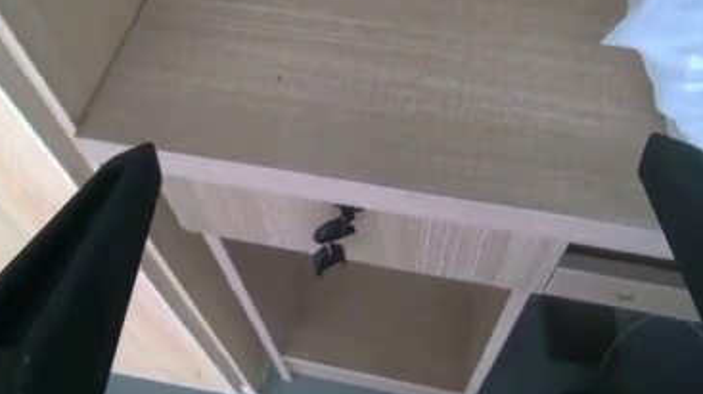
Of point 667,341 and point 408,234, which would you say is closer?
point 408,234

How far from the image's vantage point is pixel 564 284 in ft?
1.43

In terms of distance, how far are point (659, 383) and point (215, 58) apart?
833 millimetres

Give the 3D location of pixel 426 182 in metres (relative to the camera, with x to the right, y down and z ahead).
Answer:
(0.041, -0.008, 0.343)

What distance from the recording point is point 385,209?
35.9cm

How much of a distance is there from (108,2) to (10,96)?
3.67 inches

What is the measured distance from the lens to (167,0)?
0.42 m

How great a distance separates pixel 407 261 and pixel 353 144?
125 millimetres

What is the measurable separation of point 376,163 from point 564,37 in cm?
15.3

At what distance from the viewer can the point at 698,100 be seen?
11.36 inches

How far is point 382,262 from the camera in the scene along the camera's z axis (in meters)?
0.46

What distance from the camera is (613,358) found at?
943 millimetres

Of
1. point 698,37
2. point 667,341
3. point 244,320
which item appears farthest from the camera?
point 667,341

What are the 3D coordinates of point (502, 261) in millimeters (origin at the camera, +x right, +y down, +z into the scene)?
(101, 43, 421)

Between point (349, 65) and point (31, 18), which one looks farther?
point (349, 65)

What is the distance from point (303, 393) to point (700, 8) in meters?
0.80

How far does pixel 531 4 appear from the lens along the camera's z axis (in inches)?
16.25

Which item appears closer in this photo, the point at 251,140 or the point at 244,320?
the point at 251,140

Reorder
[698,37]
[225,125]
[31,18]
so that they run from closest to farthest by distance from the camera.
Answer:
1. [698,37]
2. [31,18]
3. [225,125]

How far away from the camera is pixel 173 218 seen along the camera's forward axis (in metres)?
0.51

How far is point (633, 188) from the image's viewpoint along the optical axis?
1.109 ft

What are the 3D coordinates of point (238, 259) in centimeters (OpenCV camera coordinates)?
(-10.8, 6.0, 59.5)

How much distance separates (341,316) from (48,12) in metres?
0.62
